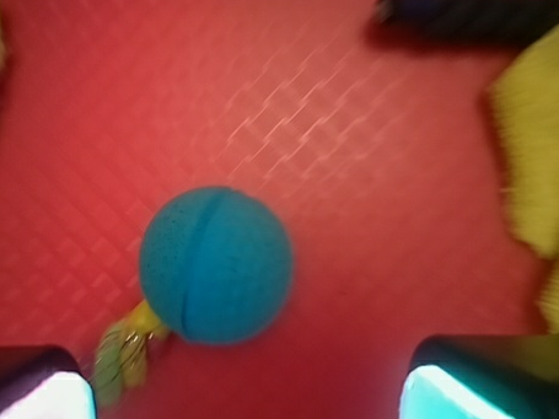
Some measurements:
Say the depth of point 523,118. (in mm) 150 millimetres.
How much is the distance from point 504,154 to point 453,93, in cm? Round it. 3 centimetres.
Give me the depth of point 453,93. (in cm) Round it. 16 centimetres.
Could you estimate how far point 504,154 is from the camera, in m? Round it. 0.16 metres.
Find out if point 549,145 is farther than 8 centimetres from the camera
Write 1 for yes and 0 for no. 1
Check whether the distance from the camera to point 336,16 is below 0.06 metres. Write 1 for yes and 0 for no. 0
